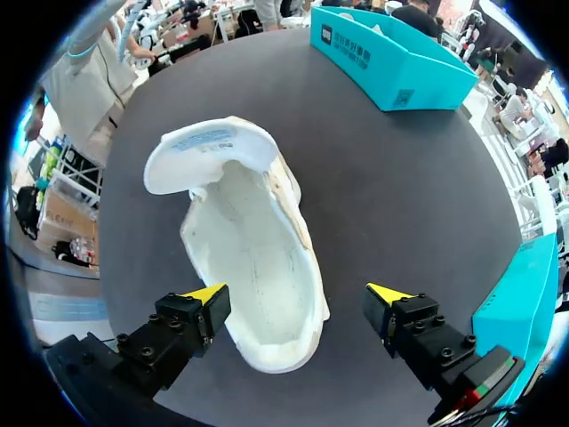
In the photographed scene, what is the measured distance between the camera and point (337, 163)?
0.832 feet

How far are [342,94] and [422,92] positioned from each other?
166 millimetres

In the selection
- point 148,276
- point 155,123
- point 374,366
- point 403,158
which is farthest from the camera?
point 155,123

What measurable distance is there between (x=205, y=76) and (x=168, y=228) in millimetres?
401

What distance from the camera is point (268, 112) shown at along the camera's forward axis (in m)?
0.28

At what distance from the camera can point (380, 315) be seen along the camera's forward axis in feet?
0.27

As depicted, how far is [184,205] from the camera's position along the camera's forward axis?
23.9 cm

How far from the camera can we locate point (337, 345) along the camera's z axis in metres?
0.19

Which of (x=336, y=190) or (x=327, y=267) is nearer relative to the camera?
(x=327, y=267)

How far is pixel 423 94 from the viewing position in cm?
24.5

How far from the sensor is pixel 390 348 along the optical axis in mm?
67

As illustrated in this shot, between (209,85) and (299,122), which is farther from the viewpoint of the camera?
(209,85)

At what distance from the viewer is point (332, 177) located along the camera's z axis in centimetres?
24.7

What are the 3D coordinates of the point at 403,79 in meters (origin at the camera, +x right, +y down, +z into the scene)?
(0.174, -0.230, 0.207)

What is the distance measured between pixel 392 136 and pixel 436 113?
0.20m

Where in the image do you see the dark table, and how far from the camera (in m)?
(382, 179), 0.247 m

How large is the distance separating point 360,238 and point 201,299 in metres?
0.19

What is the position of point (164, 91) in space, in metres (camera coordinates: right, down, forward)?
(-0.381, -0.367, 0.339)
